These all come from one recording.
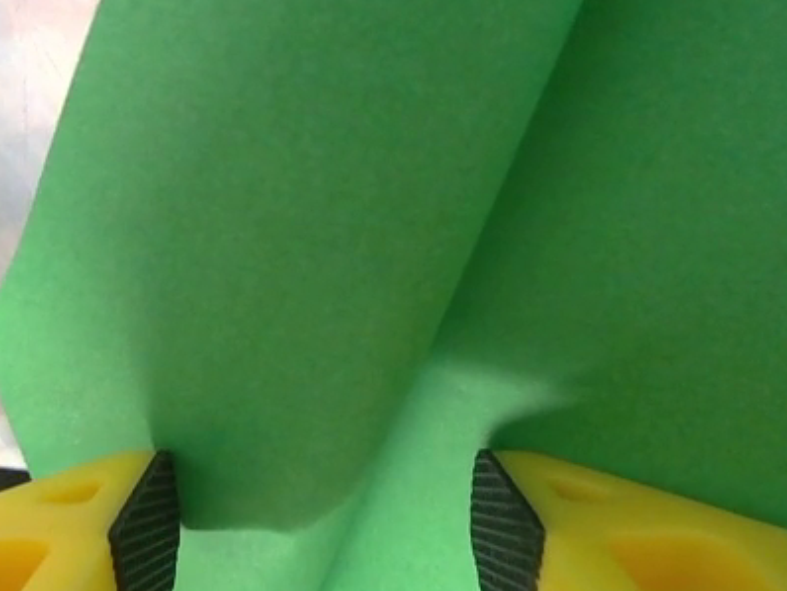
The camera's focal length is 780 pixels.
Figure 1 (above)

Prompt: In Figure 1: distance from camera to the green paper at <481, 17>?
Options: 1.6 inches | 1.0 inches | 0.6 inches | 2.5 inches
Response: 2.5 inches

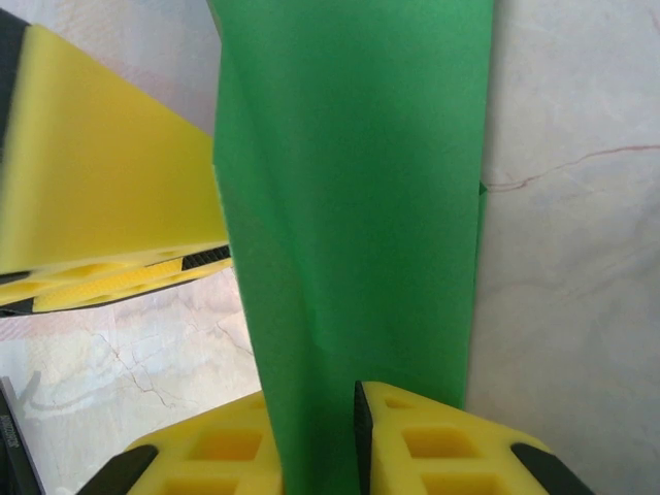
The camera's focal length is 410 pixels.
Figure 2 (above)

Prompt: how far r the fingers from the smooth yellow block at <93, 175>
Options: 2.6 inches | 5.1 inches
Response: 2.6 inches

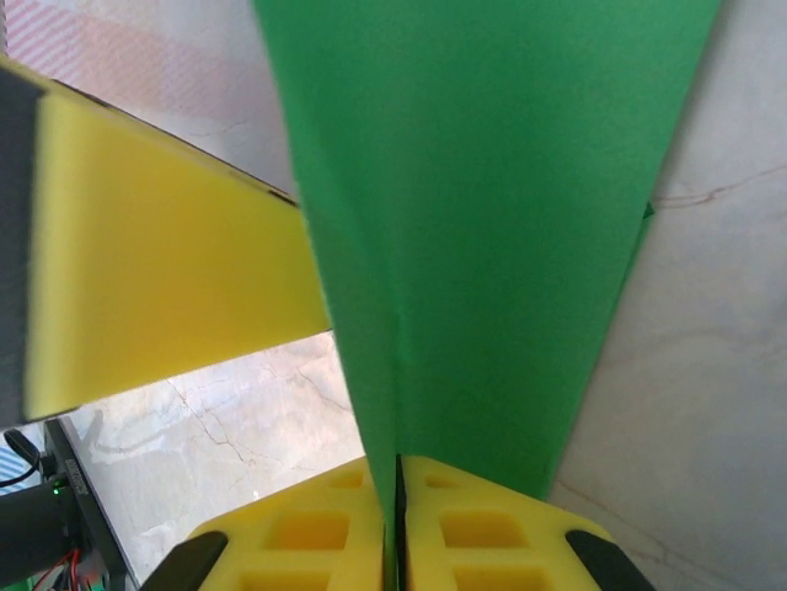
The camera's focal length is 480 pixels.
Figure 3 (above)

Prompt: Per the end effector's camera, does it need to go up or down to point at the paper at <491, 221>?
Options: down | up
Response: up

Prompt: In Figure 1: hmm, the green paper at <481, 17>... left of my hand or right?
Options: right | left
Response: right

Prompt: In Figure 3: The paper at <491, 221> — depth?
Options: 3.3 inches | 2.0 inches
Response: 3.3 inches

